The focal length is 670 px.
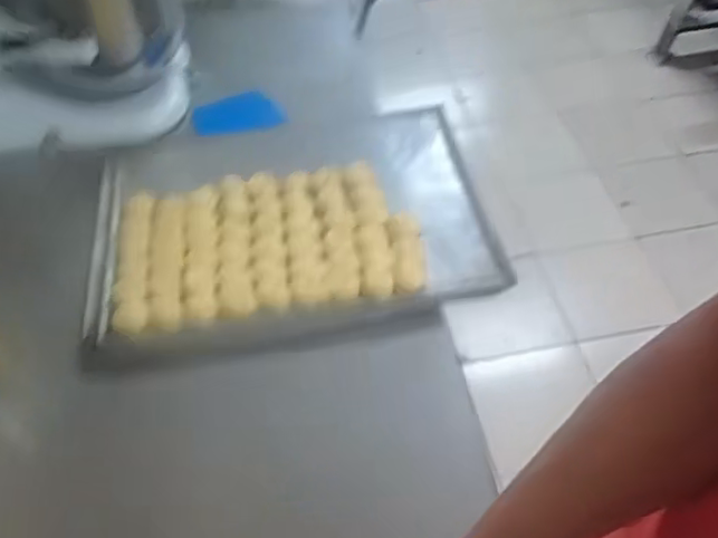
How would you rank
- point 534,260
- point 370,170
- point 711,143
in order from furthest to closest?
point 711,143 > point 534,260 > point 370,170

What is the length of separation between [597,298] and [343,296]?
4.251 ft

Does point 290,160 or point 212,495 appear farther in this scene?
point 290,160

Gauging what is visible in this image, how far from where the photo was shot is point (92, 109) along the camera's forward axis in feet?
3.14

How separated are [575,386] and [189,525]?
3.876 ft

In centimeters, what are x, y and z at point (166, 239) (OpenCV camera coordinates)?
(-22.7, -3.5, 78.9)

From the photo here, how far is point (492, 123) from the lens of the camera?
2.21 m

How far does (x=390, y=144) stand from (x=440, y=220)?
5.68 inches

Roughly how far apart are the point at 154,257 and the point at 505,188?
4.572 ft

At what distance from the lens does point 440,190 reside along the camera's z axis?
840 millimetres

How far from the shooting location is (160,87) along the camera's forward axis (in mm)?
977

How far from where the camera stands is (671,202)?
193.1cm

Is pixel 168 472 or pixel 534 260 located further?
pixel 534 260

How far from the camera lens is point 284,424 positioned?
0.67 metres

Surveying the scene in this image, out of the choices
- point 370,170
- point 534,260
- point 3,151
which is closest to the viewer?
point 370,170

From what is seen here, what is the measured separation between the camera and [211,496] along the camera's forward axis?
0.63 meters

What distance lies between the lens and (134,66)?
92.5cm

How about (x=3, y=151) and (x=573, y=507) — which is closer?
(x=573, y=507)

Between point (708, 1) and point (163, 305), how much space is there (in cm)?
228.7

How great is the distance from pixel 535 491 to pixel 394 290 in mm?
354

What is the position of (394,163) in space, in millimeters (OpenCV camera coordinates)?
(47, -137, 867)

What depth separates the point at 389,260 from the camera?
761mm

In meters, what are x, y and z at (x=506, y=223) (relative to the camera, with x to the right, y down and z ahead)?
(0.414, -0.127, 1.870)
